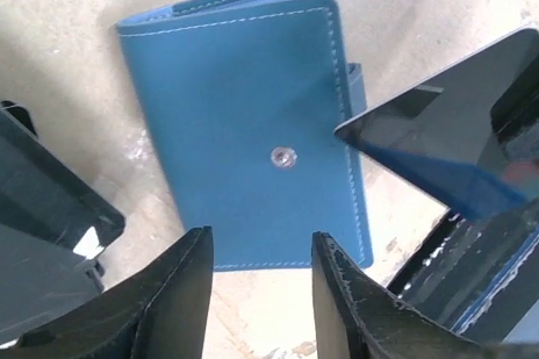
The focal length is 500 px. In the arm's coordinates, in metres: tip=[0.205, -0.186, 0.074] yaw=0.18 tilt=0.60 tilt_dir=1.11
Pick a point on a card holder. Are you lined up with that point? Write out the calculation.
Card holder: pixel (248, 84)
Spot straight below the gripper: (224, 188)
Offset right in the image ≈ 0.005 m
Offset up in the image ≈ 0.041 m
Image right, in the arm's axes = (cos(yaw), sin(yaw)) = (cos(0.18), sin(0.18)) = (0.984, 0.179)
Image up, in the arm's axes = (-sin(yaw), cos(yaw)) = (-0.179, 0.984)
Move = offset right × image right + offset up × image up = 0.005 × (0.984, 0.179) + 0.041 × (-0.179, 0.984) = (-0.002, 0.041) m
New position = tip + move = (0.205, -0.186) + (-0.002, 0.041) = (0.203, -0.145) m
Length of the move = √((-0.002)² + 0.041²) = 0.041 m
Lined up (within 0.02 m)? 0.041 ≥ 0.02, so no
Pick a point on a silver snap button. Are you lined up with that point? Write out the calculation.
Silver snap button: pixel (281, 155)
Spot straight below the gripper: (224, 188)
Offset right in the image ≈ 0.017 m
Offset up in the image ≈ 0.016 m
Image right, in the arm's axes = (cos(yaw), sin(yaw)) = (cos(0.18), sin(0.18)) = (0.984, 0.179)
Image up, in the arm's axes = (-sin(yaw), cos(yaw)) = (-0.179, 0.984)
Move = offset right × image right + offset up × image up = 0.017 × (0.984, 0.179) + 0.016 × (-0.179, 0.984) = (0.014, 0.019) m
New position = tip + move = (0.205, -0.186) + (0.014, 0.019) = (0.219, -0.167) m
Length of the move = √(0.014² + 0.019²) = 0.024 m
Lined up (within 0.02 m)? 0.024 ≥ 0.02, so no
